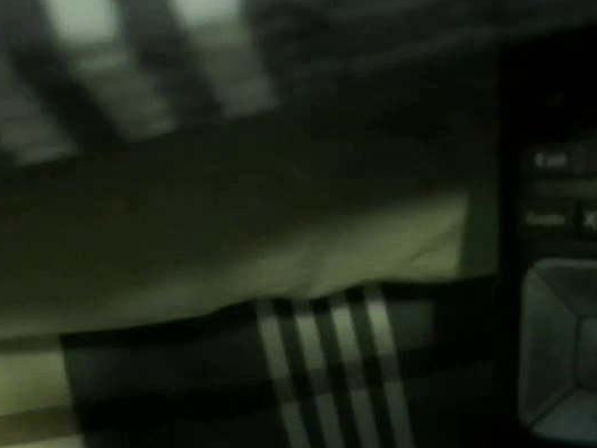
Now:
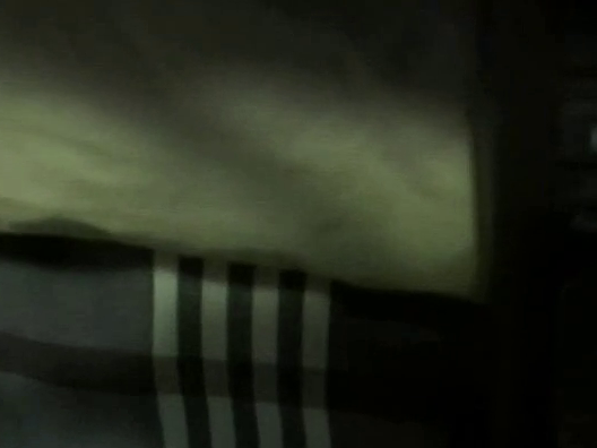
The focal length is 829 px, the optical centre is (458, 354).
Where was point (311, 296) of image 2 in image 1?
[372, 305]
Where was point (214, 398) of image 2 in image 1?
[320, 397]
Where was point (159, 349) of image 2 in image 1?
[275, 372]
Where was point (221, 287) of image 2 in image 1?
[308, 318]
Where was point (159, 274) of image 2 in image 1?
[263, 321]
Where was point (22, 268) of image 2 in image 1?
[160, 345]
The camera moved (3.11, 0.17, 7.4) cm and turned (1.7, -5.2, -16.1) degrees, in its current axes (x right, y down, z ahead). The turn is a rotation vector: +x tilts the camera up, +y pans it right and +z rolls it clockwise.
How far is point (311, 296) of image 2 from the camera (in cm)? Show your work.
In image 1: (372, 305)
Lens distortion: small
Corrected for the turn = (372, 305) rotated by (-1.7, 5.2, 16.1) degrees = (460, 318)
Shift in x = 460 − 311 = 149 px
Pixels from centre = 460 − 458 = 2 px
Depth = (focal length × move right − pixels from centre × move ahead) ÷ shift = (829 × 3.11 − 2 × 7.4) ÷ 149 = (2578.19 − 14.8) ÷ 149 = 2563.39 ÷ 149 = 17.2 cm
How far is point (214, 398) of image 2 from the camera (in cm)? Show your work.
In image 1: (320, 397)
Lens distortion: small
Corrected for the turn = (320, 397) rotated by (-1.7, 5.2, 16.1) degrees = (385, 392)
Shift in x = 385 − 214 = 171 px
Pixels from centre = 385 − 458 = -73 px
Depth = (focal length × move right − pixels from centre × move ahead) ÷ shift = (829 × 3.11 − (-73) × 7.4) ÷ 171 = (2578.19 − (-540.2)) ÷ 171 = 3118.39 ÷ 171 = 18.2 cm
